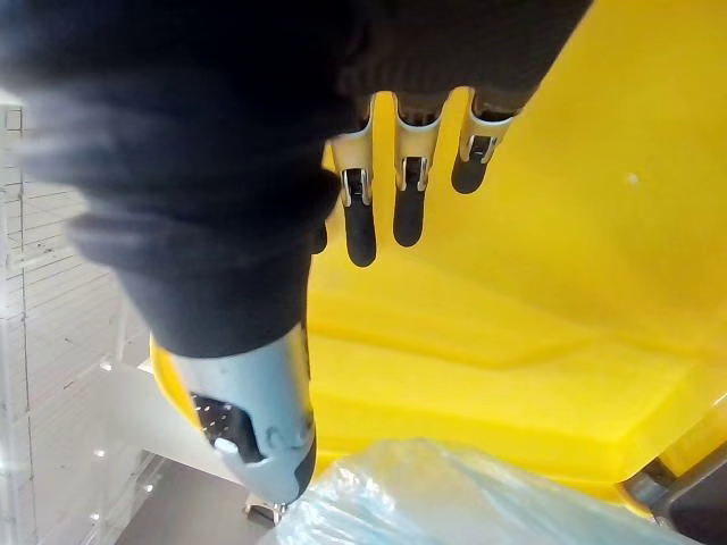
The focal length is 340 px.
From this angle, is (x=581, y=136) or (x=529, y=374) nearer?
(x=581, y=136)

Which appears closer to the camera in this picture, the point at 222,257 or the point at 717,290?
the point at 222,257

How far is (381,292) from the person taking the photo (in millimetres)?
187

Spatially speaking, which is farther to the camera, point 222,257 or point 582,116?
point 582,116

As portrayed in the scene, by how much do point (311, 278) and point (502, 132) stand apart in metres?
0.106

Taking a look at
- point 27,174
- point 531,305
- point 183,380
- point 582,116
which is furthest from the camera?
point 531,305

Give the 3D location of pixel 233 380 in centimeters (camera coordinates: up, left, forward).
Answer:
(-2.0, 2.5, 7.1)

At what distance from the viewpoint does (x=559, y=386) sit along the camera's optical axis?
22.0cm

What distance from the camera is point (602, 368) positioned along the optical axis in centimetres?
21.5

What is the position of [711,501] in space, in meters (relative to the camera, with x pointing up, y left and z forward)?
(-0.128, -0.213, 0.194)

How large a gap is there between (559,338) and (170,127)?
229mm

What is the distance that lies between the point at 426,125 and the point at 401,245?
64 millimetres

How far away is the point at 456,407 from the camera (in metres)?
0.227

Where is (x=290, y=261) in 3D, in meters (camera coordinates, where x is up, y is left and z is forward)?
(0.004, 0.011, 0.061)

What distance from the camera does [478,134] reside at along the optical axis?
111 mm

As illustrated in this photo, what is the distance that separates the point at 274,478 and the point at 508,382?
17.5cm

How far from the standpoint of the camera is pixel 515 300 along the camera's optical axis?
0.197 m

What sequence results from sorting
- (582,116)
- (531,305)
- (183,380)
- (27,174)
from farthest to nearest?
(531,305), (582,116), (183,380), (27,174)

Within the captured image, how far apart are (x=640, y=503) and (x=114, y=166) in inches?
12.64

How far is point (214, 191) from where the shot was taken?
1.91 inches

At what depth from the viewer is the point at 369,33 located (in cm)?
4.8

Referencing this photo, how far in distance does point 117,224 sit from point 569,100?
174 mm

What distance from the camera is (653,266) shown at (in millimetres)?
181
